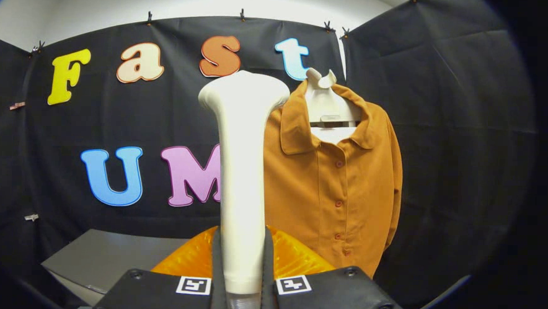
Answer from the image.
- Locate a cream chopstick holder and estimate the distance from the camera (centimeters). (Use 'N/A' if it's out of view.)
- N/A
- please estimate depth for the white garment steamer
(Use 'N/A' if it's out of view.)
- About 13.4 centimetres.
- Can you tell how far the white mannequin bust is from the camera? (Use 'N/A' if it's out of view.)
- About 43.1 centimetres.
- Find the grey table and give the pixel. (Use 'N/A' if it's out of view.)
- 103,261
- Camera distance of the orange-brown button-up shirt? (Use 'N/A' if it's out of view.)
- About 41.0 centimetres.
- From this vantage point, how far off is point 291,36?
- About 100.1 centimetres.
